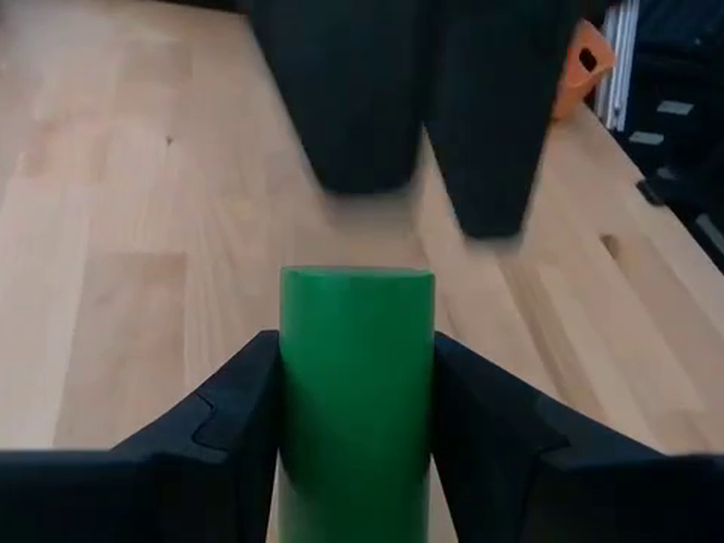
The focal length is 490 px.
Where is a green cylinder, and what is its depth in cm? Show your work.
Pixel: (358, 379)
Opposite edges: (285, 404), (430, 405)
Size in pixels = √((430 − 285)² + (405 − 404)²) = 145 px
Actual size ≈ 2.5 cm
Depth = focal length × actual size ÷ size in pixels = 490 × 2.5 ÷ 145 = 8.4 cm
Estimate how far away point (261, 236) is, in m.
0.273
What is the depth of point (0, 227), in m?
0.240
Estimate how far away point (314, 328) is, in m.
0.082
